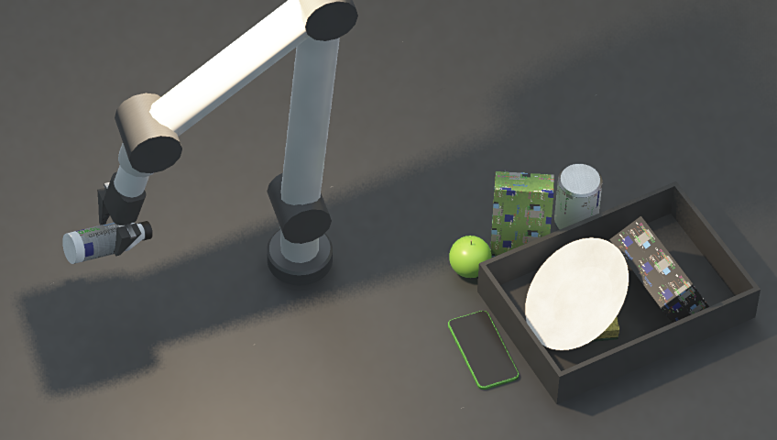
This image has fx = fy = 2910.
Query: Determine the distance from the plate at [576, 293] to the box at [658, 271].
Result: 0.14 m
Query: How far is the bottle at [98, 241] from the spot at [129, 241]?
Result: 0.06 m
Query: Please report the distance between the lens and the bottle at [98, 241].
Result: 4.62 m
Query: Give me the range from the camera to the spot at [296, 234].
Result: 4.72 m
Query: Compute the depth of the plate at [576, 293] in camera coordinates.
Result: 4.76 m
